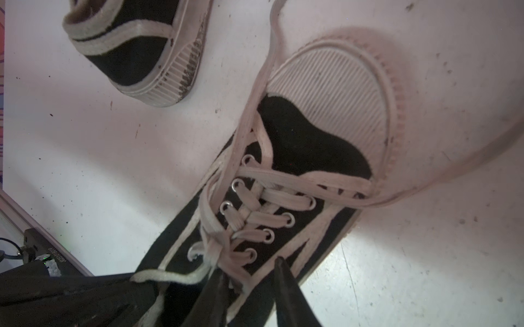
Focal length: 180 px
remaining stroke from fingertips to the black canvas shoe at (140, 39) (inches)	3.4
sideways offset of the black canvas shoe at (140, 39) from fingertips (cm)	8.0 left
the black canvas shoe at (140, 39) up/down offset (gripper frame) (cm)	10.3 up
